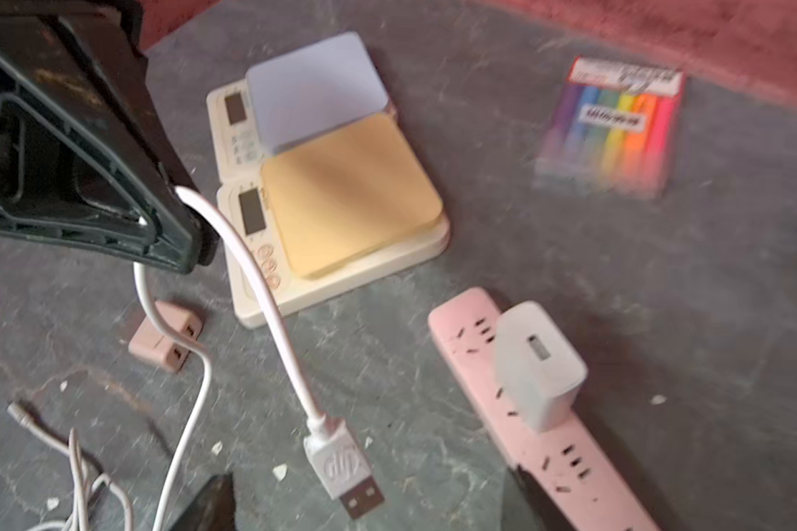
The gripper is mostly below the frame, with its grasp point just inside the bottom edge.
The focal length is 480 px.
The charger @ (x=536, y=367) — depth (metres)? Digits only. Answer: 0.237
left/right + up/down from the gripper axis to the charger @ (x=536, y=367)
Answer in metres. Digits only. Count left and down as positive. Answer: (-0.085, 0.074)
